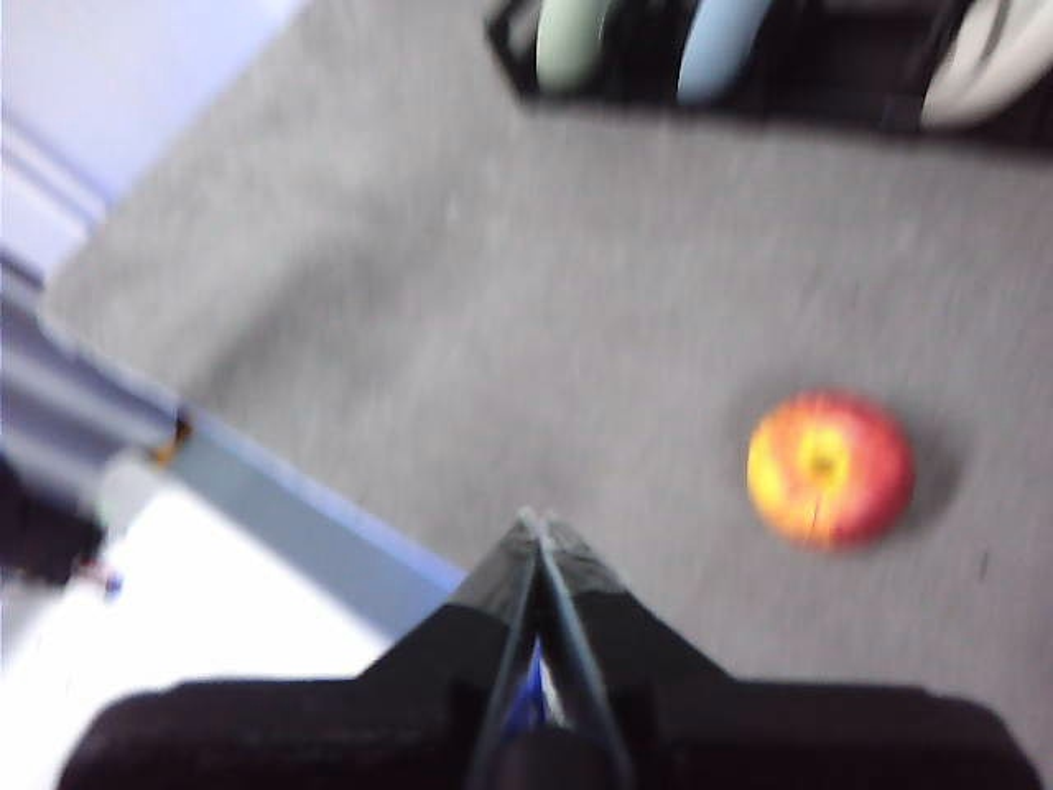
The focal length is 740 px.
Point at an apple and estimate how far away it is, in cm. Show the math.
Pixel: (826, 468)
Edge pixels: (830, 392), (830, 545)
Size in the image = 545 − 392 = 153 px
True size ≈ 6.8 cm
Depth = focal length × true size / size in the image = 740 × 6.8 / 153 = 32.9 cm
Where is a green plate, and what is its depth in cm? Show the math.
Pixel: (571, 43)
Edge pixels: (535, 46), (601, 46)
Size in the image = 601 − 535 = 66 px
True size ≈ 4.7 cm
Depth = focal length × true size / size in the image = 740 × 4.7 / 66 = 52.7 cm
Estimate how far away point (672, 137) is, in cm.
54.6
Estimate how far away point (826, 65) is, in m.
0.51
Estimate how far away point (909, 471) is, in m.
0.32
